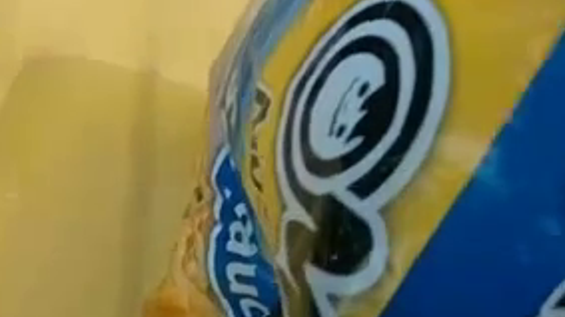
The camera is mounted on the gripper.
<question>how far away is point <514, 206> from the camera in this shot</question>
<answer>2.4 in</answer>
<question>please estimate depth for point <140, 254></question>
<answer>7.6 in</answer>
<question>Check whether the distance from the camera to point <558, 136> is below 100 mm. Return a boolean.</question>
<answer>True</answer>
